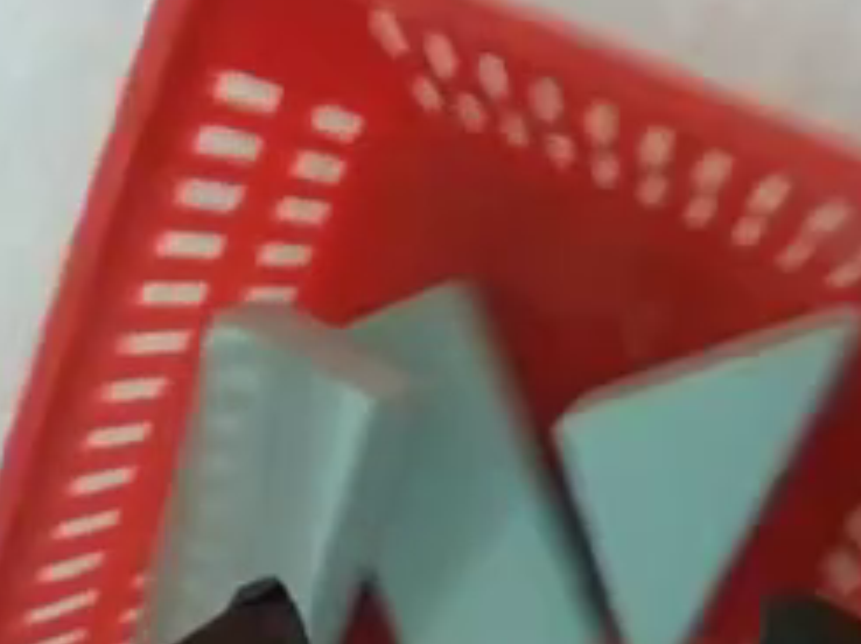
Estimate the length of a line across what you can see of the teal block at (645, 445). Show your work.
Physical size ≈ 2.8 cm
Edges: (576, 406), (762, 510)
Size in pixels = √((762 - 576)² + (510 - 406)²) = 213 px
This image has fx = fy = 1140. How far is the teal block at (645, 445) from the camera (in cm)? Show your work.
Depth = focal length × physical size / size in pixels = 1140 × 2.8 / 213 = 15.0 cm
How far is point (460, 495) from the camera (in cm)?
16.9
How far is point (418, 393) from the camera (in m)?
0.167
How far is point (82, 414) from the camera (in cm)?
15.7
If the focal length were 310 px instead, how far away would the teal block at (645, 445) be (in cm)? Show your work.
Depth = focal length × physical size / size in pixels = 310 × 2.8 / 213 = 4.1 cm
